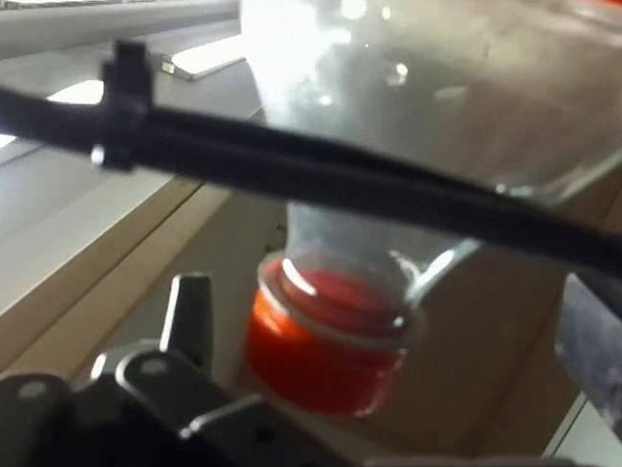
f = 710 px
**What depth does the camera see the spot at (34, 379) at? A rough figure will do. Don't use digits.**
eleven centimetres

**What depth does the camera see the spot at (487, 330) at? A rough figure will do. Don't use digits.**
one hundred eighty-nine centimetres

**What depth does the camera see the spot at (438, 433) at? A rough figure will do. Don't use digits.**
two hundred centimetres

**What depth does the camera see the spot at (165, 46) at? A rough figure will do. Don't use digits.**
ninety-four centimetres

